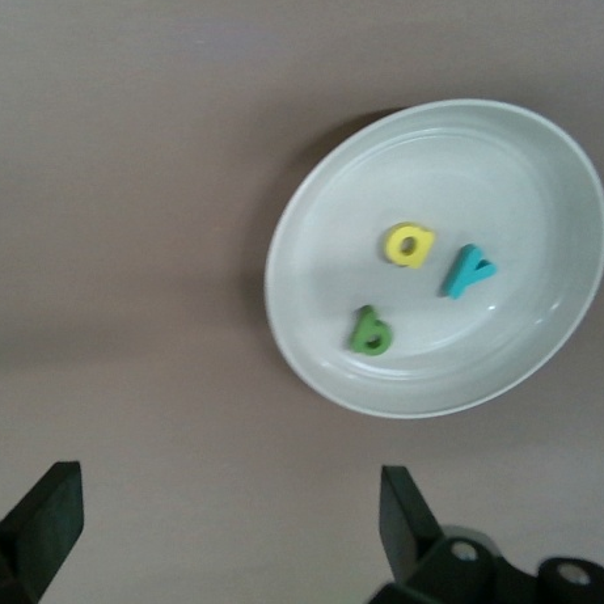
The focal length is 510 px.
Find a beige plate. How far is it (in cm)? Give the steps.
Position in the image: (527, 172)
Edges: (309, 386), (563, 131)
Span in the image = √((563 − 309)² + (386 − 131)²) = 360 px
Physical span ≈ 19.8 cm
Distance = focal length × physical span ÷ span in the image = 510 × 19.8 ÷ 360 = 28.1 cm
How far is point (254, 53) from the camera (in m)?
0.257
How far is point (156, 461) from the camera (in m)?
0.373
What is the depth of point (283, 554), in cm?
42.7
